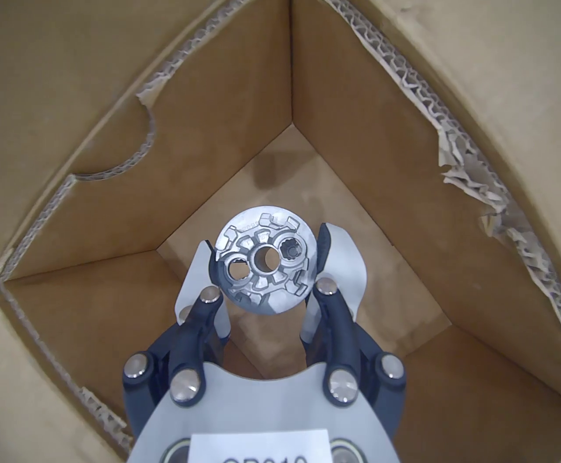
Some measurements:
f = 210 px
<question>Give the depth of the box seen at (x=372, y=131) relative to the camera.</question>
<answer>It's 128 millimetres away.</answer>
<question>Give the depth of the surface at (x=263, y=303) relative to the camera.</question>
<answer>It's 114 millimetres away.</answer>
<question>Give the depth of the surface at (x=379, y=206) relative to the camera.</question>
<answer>It's 199 millimetres away.</answer>
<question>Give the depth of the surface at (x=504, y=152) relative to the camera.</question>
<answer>It's 74 millimetres away.</answer>
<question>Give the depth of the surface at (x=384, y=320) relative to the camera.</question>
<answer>It's 246 millimetres away.</answer>
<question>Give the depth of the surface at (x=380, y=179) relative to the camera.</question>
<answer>It's 163 millimetres away.</answer>
